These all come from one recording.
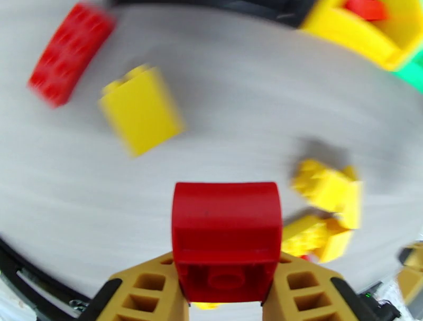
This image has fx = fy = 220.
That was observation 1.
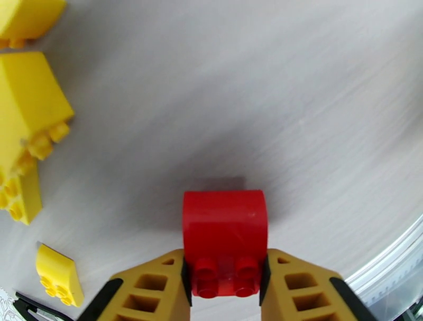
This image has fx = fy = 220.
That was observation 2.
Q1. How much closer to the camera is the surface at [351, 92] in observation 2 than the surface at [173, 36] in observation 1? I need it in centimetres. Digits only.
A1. 4.6

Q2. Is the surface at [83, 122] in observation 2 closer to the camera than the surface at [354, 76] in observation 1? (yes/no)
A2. yes

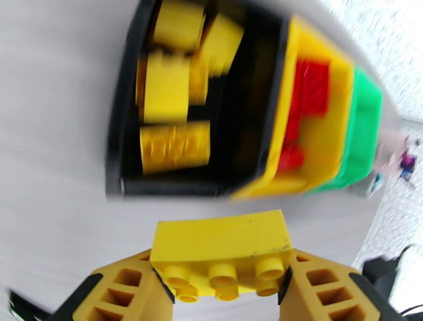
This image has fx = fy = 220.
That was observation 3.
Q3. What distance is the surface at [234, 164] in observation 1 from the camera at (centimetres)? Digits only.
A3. 16.9

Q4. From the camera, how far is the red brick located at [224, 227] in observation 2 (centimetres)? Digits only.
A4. 7.6

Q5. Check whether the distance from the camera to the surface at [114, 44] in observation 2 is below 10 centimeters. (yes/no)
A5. yes

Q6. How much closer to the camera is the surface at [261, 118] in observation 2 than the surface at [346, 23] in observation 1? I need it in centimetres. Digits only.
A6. 2.5

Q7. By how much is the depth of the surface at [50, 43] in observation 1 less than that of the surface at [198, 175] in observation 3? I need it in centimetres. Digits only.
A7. 11.3

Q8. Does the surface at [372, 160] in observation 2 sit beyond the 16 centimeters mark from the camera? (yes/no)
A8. no

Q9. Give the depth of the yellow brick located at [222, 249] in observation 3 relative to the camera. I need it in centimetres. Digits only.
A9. 6.5

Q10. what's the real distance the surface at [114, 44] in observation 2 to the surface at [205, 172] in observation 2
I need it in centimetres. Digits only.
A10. 6.5

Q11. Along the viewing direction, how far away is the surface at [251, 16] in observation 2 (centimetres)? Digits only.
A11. 7.1

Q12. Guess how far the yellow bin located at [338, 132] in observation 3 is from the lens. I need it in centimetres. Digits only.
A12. 22.9

